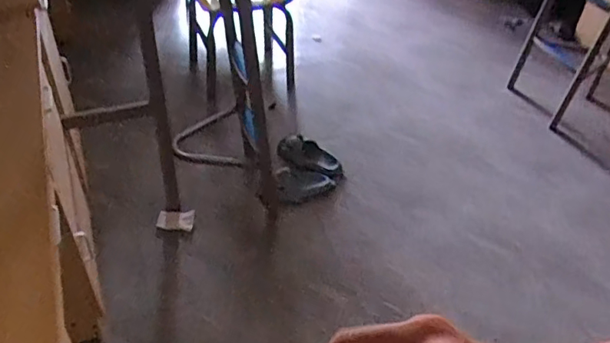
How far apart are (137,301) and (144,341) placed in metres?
0.115

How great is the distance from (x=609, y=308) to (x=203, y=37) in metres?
1.775

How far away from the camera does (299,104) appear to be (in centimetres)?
226.6

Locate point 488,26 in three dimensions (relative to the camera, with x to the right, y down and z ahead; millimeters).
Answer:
(804, -636, 2388)

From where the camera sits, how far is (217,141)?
1860 mm

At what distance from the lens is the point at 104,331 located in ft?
4.647

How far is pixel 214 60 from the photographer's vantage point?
229.1cm

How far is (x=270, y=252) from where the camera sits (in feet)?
5.316

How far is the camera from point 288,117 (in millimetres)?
2076

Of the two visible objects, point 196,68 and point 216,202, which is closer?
point 216,202

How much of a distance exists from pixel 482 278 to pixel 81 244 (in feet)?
3.612

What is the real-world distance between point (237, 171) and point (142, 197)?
12.69 inches

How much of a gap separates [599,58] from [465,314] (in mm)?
1155

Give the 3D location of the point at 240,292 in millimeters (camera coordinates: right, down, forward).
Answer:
(-178, 336, 1512)

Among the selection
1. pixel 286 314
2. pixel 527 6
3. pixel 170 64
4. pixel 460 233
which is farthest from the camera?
pixel 170 64

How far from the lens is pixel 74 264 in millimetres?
1410

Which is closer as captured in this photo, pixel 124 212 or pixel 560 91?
pixel 124 212

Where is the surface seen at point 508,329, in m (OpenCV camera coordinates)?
(0.575, 0.445, 1.533)

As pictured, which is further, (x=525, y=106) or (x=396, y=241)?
(x=525, y=106)

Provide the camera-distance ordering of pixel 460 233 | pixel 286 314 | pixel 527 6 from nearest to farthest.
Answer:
1. pixel 286 314
2. pixel 460 233
3. pixel 527 6

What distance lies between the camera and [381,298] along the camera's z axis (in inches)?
60.87

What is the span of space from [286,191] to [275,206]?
0.080 m

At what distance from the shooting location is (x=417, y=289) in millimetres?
1571
